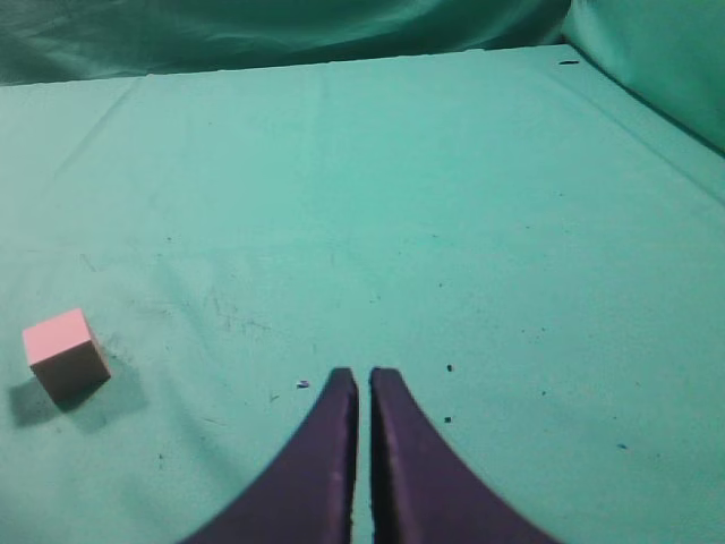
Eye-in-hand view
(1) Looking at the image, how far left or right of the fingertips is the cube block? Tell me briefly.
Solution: Roughly 14.3 centimetres left for the cube block.
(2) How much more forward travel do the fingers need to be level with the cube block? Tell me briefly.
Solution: 13.4 centimetres ahead.
